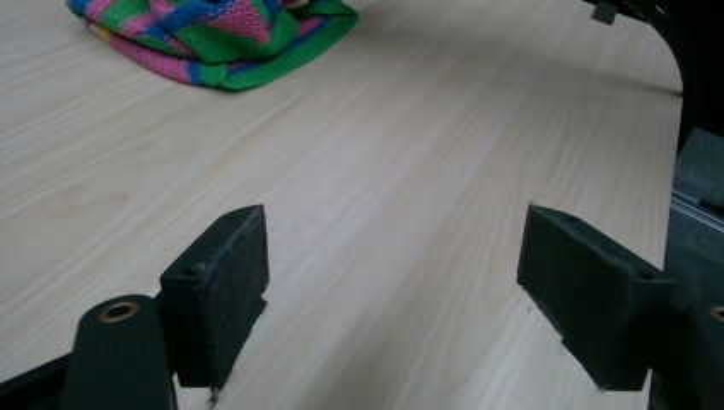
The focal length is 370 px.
Depth to the spot at (521, 216), please. Don't use digits.
=> twenty centimetres
Depth to the spot at (301, 345), please. Don't use digits.
=> fifteen centimetres
Depth to the spot at (511, 180), please. Don't use digits.
=> twenty-two centimetres
